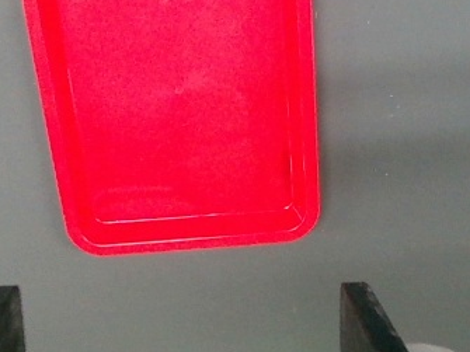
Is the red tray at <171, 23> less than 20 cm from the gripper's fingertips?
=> no
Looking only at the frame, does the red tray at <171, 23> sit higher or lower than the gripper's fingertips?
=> higher
